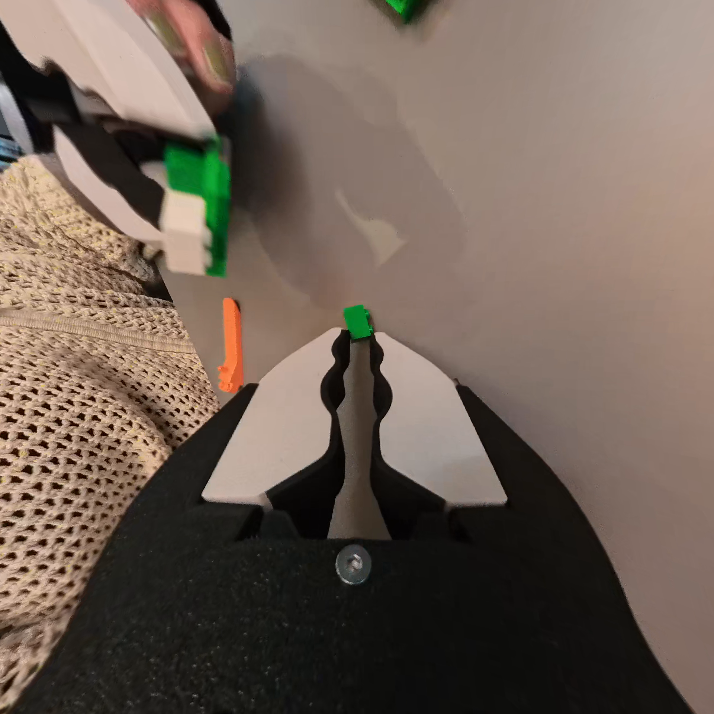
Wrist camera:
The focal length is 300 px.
Estimate depth: pixel <318, 62>. In centimetres, please.
=> 14.8 centimetres.
Along the camera's viewing axis, how much farther is pixel <131, 468> than pixel <22, 545>, in centimetres?
=> 5.6 centimetres.
Distance, pixel <22, 545> to pixel <131, 468>, in centimetres?
=> 6.4 centimetres.
What distance separates pixel <61, 296> from the camera, in centimetres?
=> 25.4 centimetres.
What's the range from the camera to pixel <120, 455>, in centimetres?
=> 22.0 centimetres.
Please tell me the depth of pixel <690, 476> as seen from the camera. In centimetres, please.
=> 8.9 centimetres.
How far from the camera would you say pixel <304, 378> is, in centimetres?
=> 9.7 centimetres.
